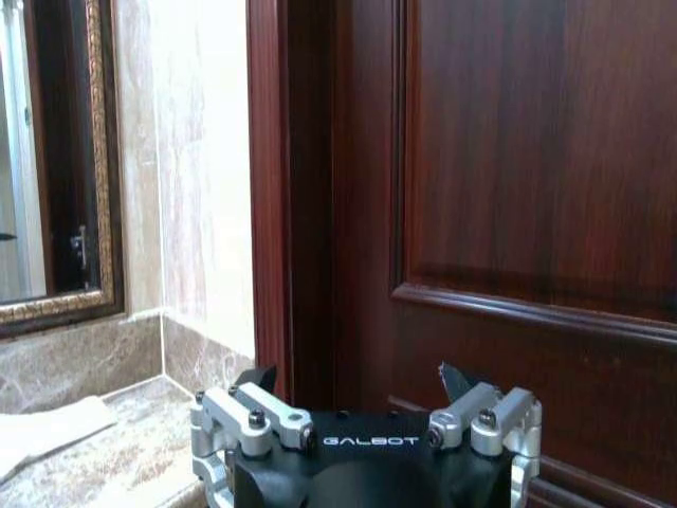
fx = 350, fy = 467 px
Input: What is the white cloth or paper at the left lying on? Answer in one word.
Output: Counter
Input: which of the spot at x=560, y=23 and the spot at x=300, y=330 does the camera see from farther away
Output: spot at x=300, y=330
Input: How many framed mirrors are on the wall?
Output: There is one framed mirror.
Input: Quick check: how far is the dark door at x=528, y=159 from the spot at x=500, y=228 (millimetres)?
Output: 69
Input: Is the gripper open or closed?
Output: The gripper is open.
